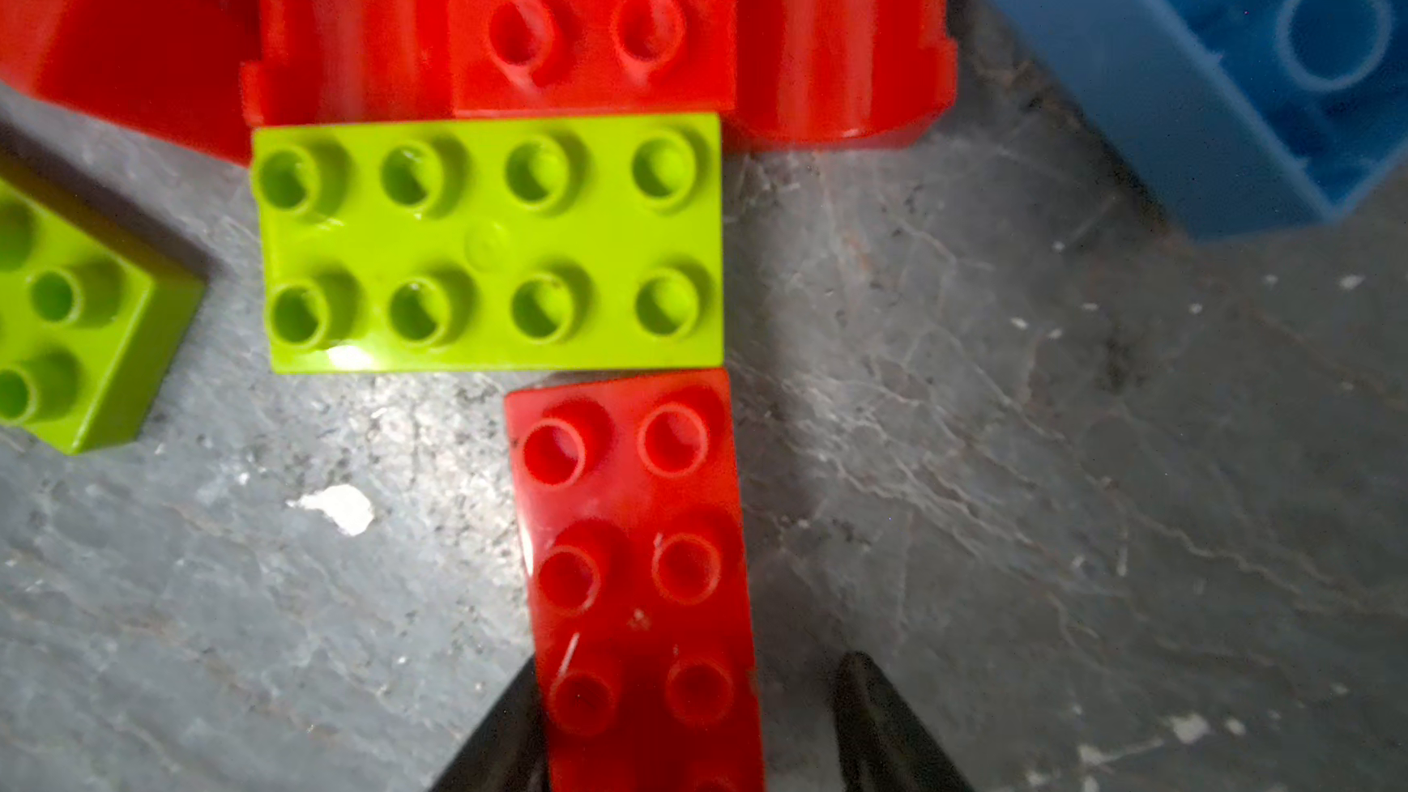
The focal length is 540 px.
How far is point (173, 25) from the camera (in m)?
0.071
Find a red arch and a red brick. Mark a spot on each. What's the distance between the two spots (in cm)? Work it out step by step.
Red arch: pixel (599, 6), depth ≈ 7.1 cm
Red brick: pixel (642, 602), depth ≈ 7.6 cm
Difference across the image ≈ 7.5 cm
Depth difference = 7.6 - 7.1 = 0.5 cm
Total distance = sqrt(difference across the image^2 + depth difference^2) = sqrt(7.5^2 + 0.5^2) = 7.5 cm
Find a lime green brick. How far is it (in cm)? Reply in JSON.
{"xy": [489, 241], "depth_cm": 7.4}
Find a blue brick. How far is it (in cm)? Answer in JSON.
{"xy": [1238, 47], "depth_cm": 6.9}
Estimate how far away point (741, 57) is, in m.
0.075
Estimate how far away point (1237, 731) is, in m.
0.096
